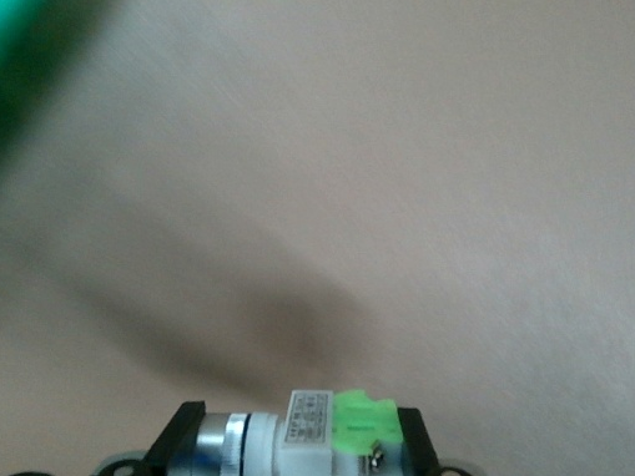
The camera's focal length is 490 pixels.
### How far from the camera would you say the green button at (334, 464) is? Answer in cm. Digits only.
12.2

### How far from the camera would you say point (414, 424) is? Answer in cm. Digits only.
14.0

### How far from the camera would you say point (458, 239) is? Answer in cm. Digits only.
19.0

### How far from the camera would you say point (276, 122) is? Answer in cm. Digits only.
18.7

